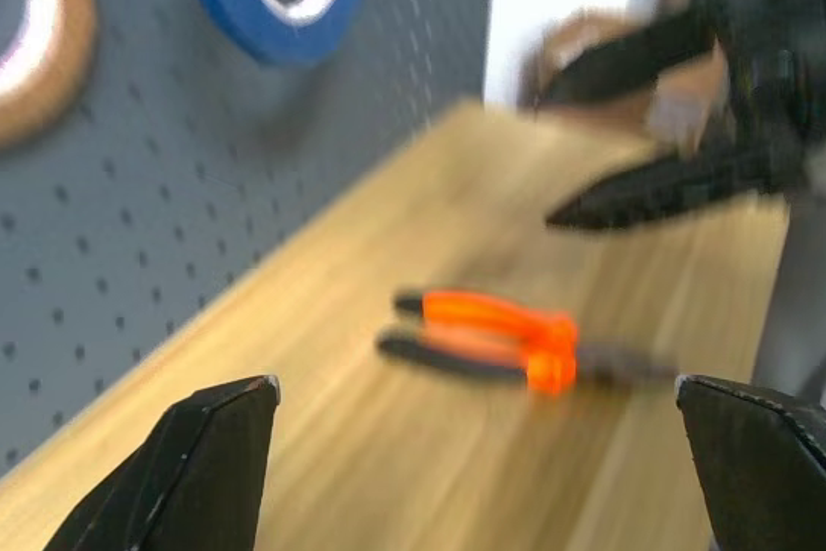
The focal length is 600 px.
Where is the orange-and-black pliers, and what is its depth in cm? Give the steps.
Position in the image: (472, 334)
Opposite edges: (422, 323), (673, 376)
Apparent size = √((673 - 422)² + (376 - 323)²) = 257 px
Real size ≈ 13.7 cm
Depth = focal length · real size / apparent size = 600 · 13.7 / 257 = 32.0 cm
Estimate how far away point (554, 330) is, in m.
0.32
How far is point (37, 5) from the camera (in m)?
0.19
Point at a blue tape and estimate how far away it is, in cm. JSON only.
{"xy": [234, 0], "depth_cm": 23.7}
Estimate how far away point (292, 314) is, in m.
0.34
